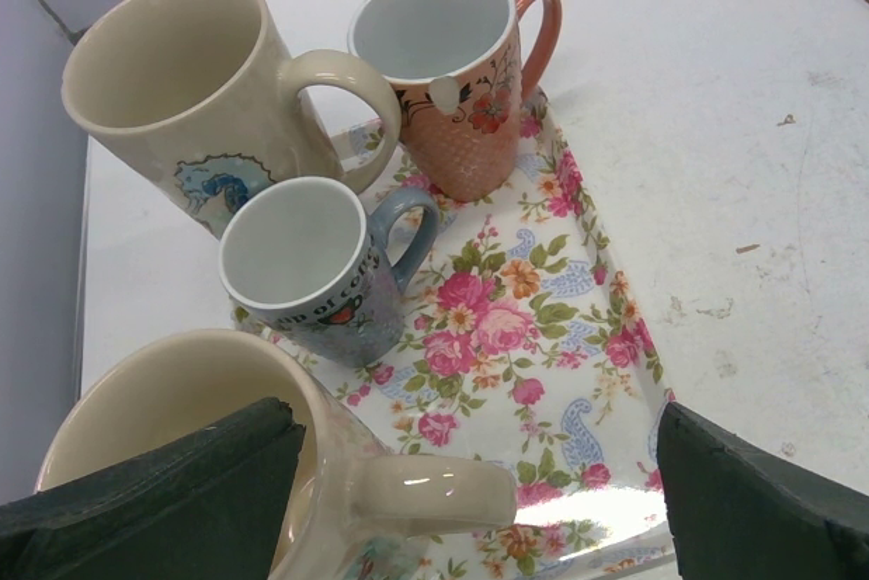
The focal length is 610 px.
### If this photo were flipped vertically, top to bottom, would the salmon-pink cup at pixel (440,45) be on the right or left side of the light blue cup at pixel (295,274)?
right

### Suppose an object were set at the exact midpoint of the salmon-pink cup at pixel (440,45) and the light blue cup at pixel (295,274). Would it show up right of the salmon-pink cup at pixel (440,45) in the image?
no

